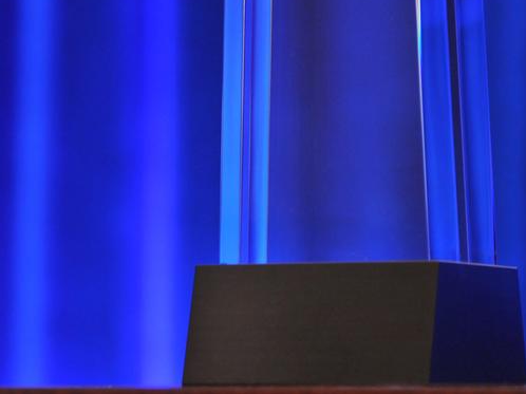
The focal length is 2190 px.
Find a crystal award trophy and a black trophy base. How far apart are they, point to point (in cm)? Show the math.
Crystal award trophy: pixel (350, 12), depth: about 95.5 cm
Black trophy base: pixel (357, 325), depth: about 88.5 cm
Gap in the image plane: about 12.5 cm
Depth gap = 95.5 - 88.5 = 7.0 cm
Straight-line distance = sqrt(gap in the image plane^2 + depth gap^2) = sqrt(12.5^2 + 7.0^2) = 14.3 cm
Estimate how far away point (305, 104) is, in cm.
95.3
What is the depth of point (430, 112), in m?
0.94
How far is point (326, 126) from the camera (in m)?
0.95
